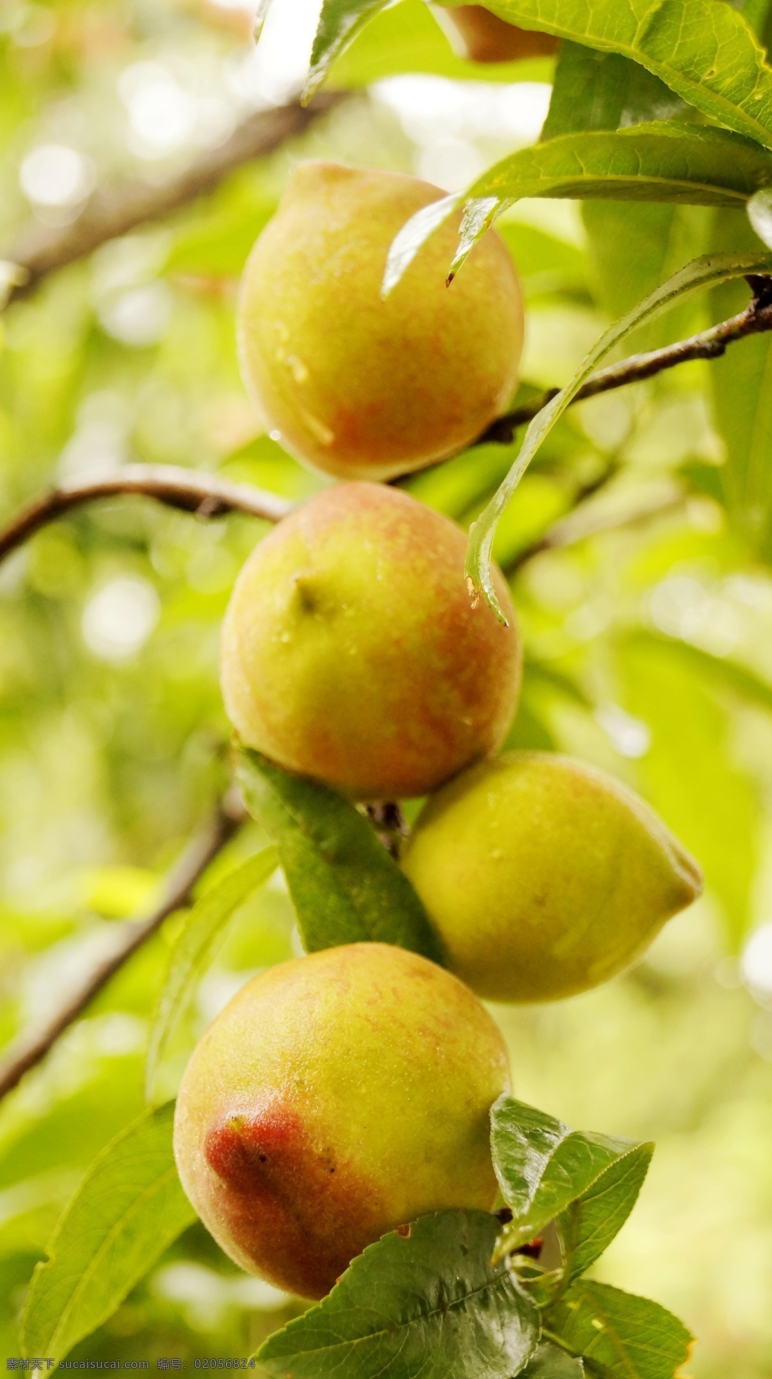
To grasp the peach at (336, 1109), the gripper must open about 6.2 cm.
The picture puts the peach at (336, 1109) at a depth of 28.6 cm.
